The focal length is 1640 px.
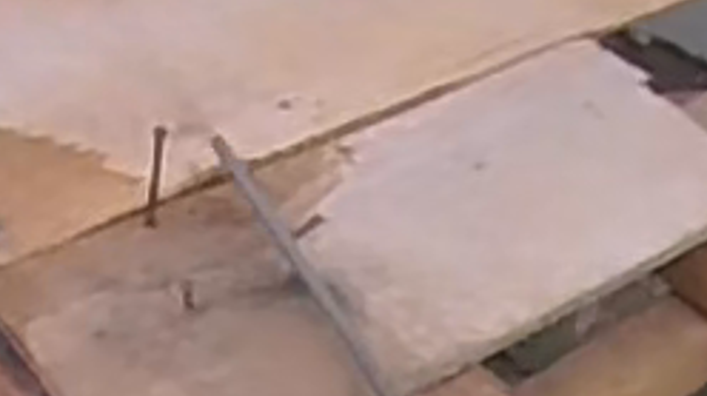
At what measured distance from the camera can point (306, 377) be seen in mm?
667

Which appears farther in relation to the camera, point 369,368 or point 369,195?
point 369,195

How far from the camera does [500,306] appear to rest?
71.8 cm

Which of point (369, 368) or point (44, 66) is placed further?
point (44, 66)

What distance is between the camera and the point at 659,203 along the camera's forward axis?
2.507 ft

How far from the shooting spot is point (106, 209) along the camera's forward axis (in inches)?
29.27

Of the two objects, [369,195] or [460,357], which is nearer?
[460,357]

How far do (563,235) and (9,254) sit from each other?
248 mm

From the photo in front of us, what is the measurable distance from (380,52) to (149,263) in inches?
8.41

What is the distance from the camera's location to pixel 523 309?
2.352ft

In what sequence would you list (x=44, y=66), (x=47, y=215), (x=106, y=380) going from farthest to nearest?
(x=44, y=66) > (x=47, y=215) > (x=106, y=380)

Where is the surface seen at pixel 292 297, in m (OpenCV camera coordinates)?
(-0.026, 0.042, 0.694)

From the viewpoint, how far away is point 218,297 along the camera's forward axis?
27.42 inches

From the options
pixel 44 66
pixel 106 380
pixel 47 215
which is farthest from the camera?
pixel 44 66

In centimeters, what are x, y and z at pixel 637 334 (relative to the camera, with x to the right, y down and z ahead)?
(13.8, 6.7, 80.6)

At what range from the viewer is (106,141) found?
30.89 inches

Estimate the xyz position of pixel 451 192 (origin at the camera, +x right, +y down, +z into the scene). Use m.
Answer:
(0.046, -0.003, 0.773)

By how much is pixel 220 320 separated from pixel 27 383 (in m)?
0.083

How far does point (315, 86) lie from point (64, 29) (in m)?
0.133

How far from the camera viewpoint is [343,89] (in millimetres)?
836

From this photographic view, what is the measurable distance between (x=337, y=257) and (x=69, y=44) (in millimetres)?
198

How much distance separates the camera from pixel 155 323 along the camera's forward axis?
687mm

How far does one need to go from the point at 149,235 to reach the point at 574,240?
0.192 metres
